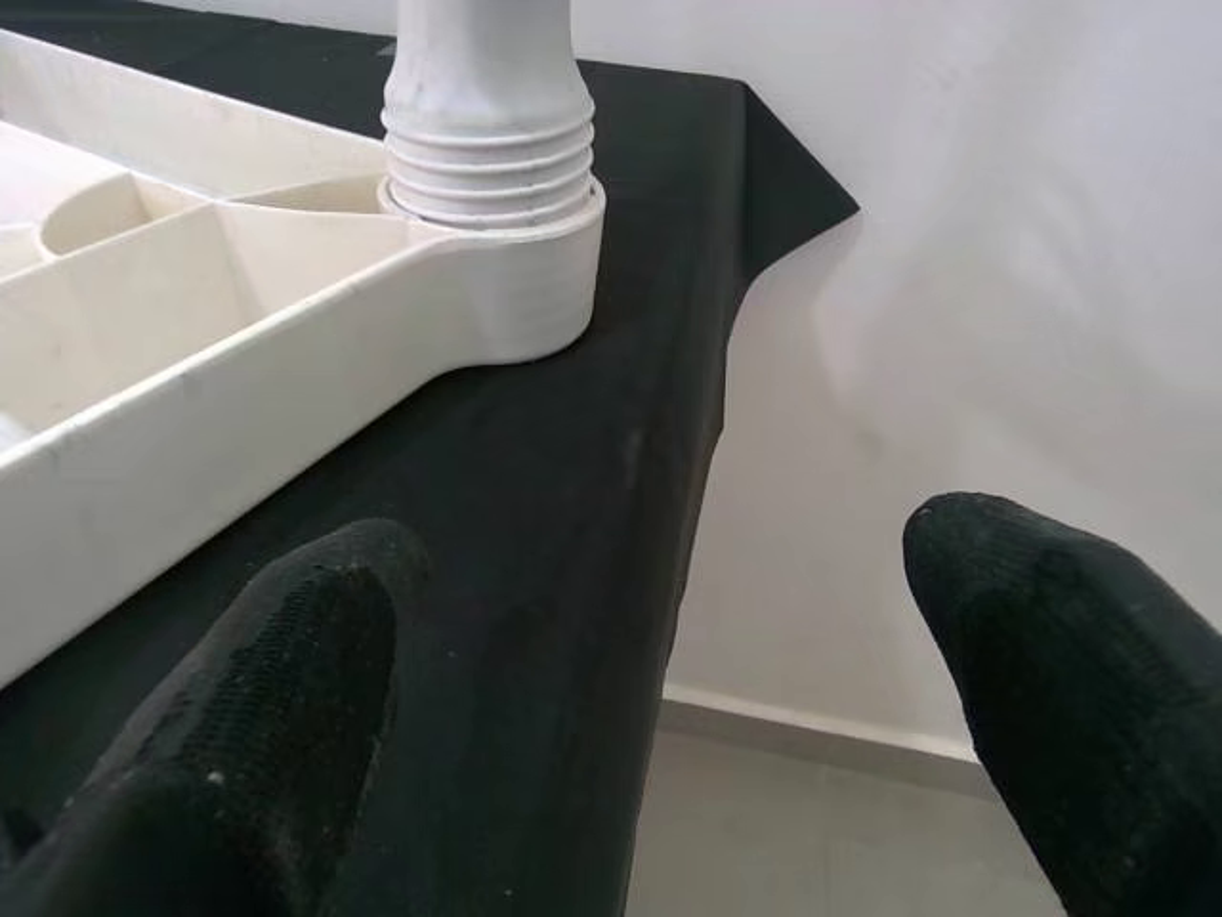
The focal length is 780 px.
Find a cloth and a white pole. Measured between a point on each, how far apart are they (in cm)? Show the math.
Cloth: at (545, 478), depth ≈ 23.1 cm
White pole: at (489, 109), depth ≈ 22.0 cm
Gap across the image ≈ 10.6 cm
Depth gap = 23.1 - 22.0 = 1.1 cm
Distance = sqrt(gap across the image^2 + depth gap^2) = sqrt(10.6^2 + 1.1^2) = 10.7 cm
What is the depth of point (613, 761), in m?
0.17
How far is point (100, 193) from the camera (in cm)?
29.7
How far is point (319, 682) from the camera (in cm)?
7.0
